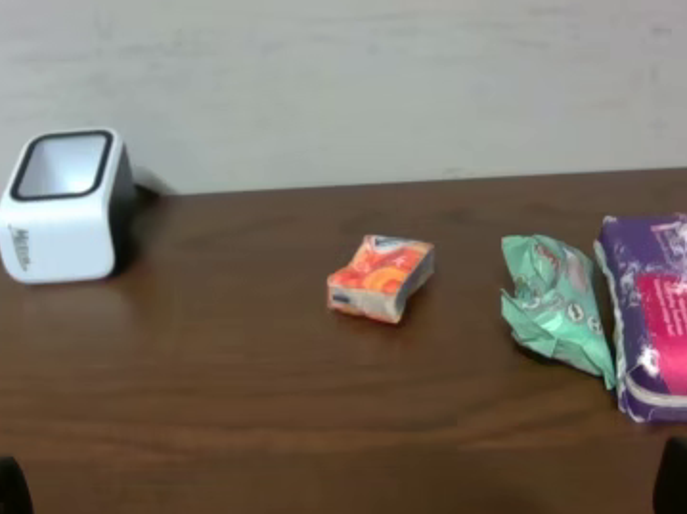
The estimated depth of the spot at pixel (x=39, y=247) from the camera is 0.470 m.
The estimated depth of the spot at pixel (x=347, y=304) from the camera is 0.412 m.
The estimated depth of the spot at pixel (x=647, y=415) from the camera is 0.322 m.
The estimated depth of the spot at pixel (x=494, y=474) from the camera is 0.304 m.
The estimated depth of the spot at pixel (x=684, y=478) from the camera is 0.087 m.
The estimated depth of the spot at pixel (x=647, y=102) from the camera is 0.591 m.
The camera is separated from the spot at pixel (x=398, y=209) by 0.575 m.
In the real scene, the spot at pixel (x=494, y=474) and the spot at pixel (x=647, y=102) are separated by 0.436 m, point to point.
